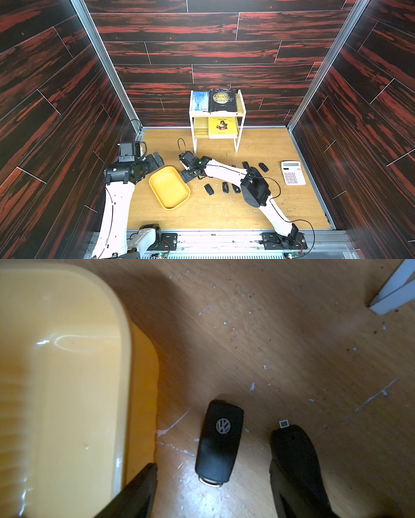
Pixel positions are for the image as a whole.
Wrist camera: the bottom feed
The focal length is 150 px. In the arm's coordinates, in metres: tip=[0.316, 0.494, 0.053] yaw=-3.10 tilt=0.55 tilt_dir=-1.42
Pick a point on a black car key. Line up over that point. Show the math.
Black car key: pixel (221, 438)
Spot straight below the gripper: (213, 455)
Offset right in the picture: about 0.007 m
Offset up in the picture: about 0.013 m
Picture right, in the arm's axes = (cos(yaw), sin(yaw)) = (cos(-3.10), sin(-3.10)) = (-0.999, -0.042)
Picture up, in the arm's axes = (-sin(yaw), cos(yaw)) = (0.042, -0.999)
Move = offset right * picture right + offset up * picture up = 0.007 * (-0.999, -0.042) + 0.013 * (0.042, -0.999) = (-0.006, -0.013) m
New position = tip + move = (0.316, 0.494) + (-0.006, -0.013) = (0.310, 0.481) m
Length of the move = sqrt((-0.006)^2 + (-0.013)^2) = 0.014 m
Lined up before the move (within 0.02 m)? 0.014 < 0.02, so yes
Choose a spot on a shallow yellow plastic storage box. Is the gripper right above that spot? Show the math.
Shallow yellow plastic storage box: pixel (124, 348)
Spot straight below the gripper: (213, 455)
Offset right in the picture: about -0.047 m
Offset up in the picture: about 0.069 m
Picture right, in the arm's axes = (cos(yaw), sin(yaw)) = (cos(-3.10), sin(-3.10)) = (-0.999, -0.042)
Picture up, in the arm's axes = (-sin(yaw), cos(yaw)) = (0.042, -0.999)
Move = offset right * picture right + offset up * picture up = -0.047 * (-0.999, -0.042) + 0.069 * (0.042, -0.999) = (0.050, -0.067) m
New position = tip + move = (0.316, 0.494) + (0.050, -0.067) = (0.366, 0.427) m
Length of the move = sqrt(0.050^2 + (-0.067)^2) = 0.084 m
Lined up (within 0.02 m)? 0.084 >= 0.02, so no
